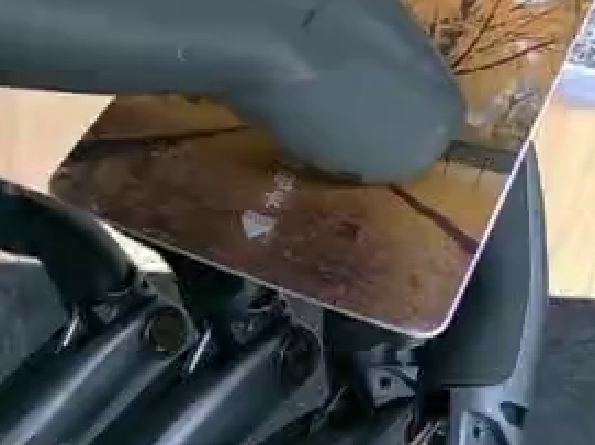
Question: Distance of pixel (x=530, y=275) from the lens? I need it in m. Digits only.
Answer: 0.133

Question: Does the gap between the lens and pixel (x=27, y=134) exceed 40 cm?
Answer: no

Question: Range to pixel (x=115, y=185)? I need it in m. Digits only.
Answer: 0.137

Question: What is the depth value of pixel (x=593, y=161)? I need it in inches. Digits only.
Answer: 11.9

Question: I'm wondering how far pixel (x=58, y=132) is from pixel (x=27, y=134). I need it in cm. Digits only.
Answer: 0.7

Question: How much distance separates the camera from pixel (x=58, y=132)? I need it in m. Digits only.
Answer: 0.256

